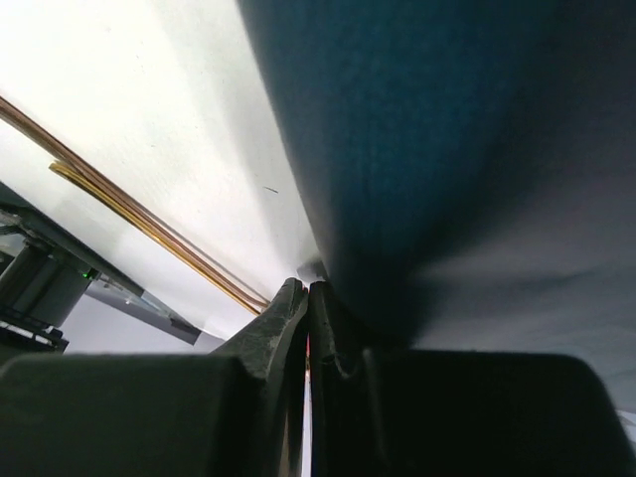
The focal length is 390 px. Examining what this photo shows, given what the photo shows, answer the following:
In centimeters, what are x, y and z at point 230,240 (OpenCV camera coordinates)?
(-3.3, 0.0, 15.4)

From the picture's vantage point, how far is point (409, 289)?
0.348ft

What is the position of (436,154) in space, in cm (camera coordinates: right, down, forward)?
(2.0, -1.4, 6.3)

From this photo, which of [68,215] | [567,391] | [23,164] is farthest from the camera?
[68,215]

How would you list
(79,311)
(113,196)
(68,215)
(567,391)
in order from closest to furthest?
(567,391)
(113,196)
(68,215)
(79,311)

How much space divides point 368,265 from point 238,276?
0.352 ft

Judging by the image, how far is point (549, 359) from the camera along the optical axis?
0.104 feet

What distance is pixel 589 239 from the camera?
0.235 ft

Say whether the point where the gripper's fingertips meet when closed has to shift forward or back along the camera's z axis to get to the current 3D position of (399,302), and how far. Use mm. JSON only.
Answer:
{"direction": "back", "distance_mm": 36}

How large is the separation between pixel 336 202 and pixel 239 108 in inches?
1.10

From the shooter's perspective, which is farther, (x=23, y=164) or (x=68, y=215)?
(x=68, y=215)

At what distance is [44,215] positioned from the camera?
0.28 m

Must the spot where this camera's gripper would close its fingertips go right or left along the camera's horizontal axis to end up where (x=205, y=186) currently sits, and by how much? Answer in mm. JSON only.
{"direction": "left", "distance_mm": 31}

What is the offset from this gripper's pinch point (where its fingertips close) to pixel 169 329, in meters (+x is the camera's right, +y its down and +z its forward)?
(-0.228, 0.123, 0.465)

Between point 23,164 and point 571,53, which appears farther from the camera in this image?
point 23,164

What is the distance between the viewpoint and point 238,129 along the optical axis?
85 mm

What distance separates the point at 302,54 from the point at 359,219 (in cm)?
3.8

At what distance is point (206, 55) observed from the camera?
0.07 metres

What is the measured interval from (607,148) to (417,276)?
0.174ft

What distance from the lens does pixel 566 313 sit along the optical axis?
101mm

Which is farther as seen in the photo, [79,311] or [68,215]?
[79,311]

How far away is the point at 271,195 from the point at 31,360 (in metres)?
0.08

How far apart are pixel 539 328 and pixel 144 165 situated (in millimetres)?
131

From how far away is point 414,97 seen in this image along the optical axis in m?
0.06

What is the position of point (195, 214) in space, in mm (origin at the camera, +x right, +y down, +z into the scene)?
(-44, -10, 143)

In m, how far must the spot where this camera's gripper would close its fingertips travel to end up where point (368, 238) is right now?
0.06

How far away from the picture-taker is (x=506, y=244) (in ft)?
0.26
